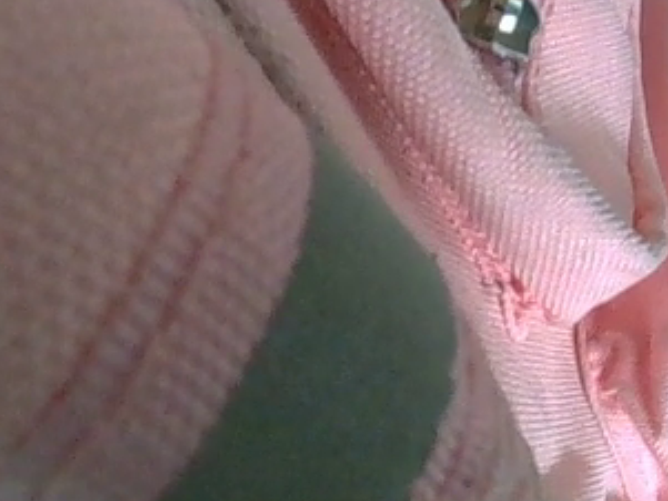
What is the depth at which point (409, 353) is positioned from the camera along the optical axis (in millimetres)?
55

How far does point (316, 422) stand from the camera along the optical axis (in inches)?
2.08

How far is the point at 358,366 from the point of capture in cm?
5.4

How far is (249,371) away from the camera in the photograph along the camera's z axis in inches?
2.05

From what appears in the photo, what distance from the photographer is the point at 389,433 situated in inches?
2.11

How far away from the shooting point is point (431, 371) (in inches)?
2.17

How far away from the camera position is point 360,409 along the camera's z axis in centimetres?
5.3

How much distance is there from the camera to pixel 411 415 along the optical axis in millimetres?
54

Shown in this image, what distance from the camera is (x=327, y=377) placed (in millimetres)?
53
